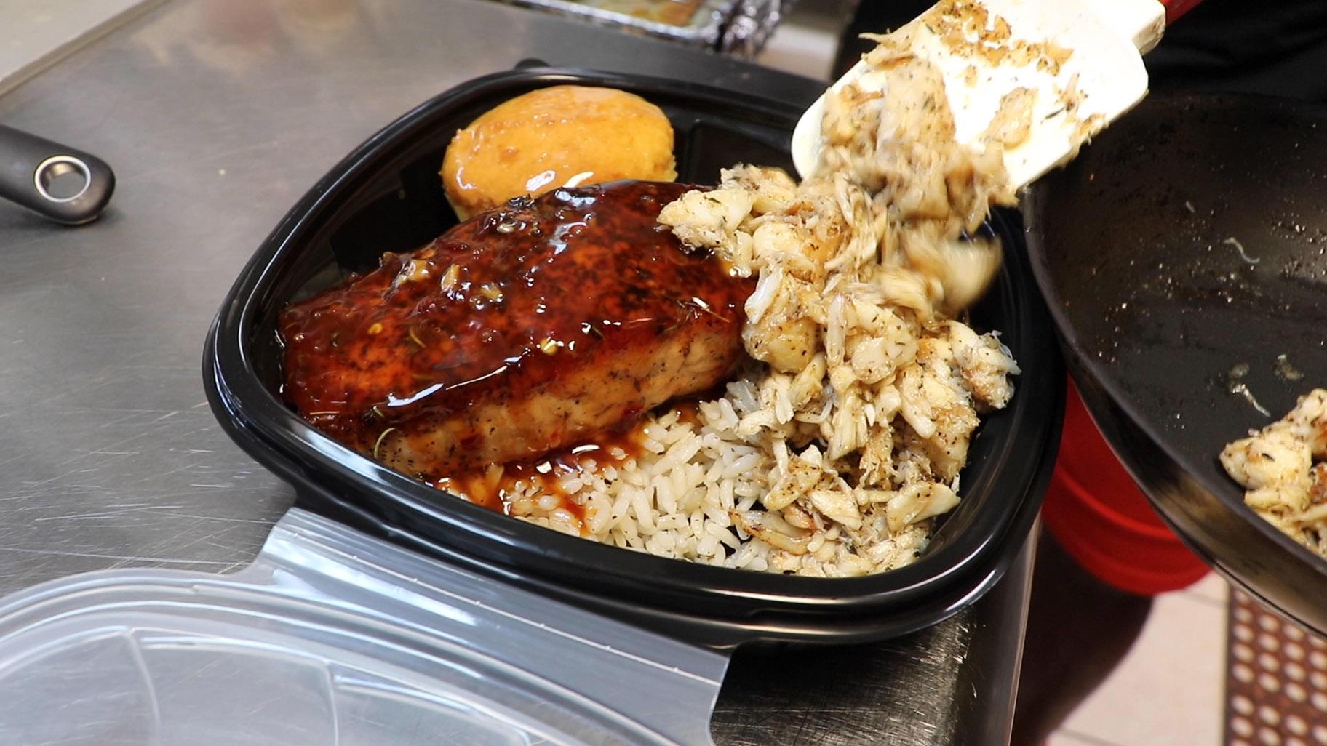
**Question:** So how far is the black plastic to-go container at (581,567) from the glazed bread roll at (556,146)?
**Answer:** approx. 16.7 centimetres

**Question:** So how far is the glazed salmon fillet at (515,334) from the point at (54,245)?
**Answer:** approx. 20.8 centimetres

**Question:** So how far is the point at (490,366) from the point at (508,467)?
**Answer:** approx. 3.8 centimetres

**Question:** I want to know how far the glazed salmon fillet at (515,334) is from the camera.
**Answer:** approx. 28.6 centimetres

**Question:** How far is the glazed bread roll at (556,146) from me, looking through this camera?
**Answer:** approx. 36.0 centimetres

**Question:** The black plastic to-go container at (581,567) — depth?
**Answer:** approx. 24.7 centimetres

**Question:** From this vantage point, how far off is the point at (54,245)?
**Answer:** approx. 38.3 centimetres

